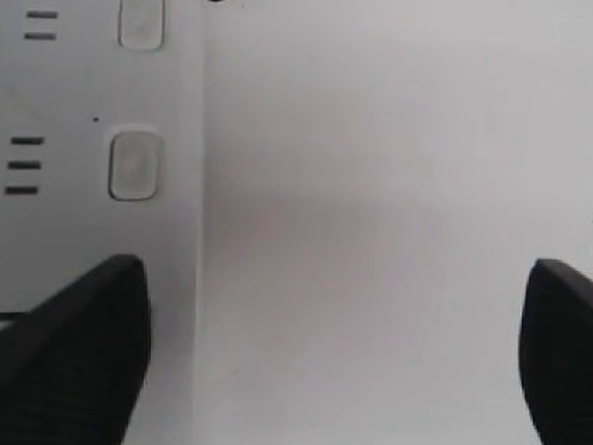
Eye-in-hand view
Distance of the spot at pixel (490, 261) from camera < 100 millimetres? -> No.
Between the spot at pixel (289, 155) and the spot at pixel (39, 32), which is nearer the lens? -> The spot at pixel (39, 32).
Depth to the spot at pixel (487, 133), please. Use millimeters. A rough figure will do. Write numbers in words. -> Two hundred eleven millimetres.
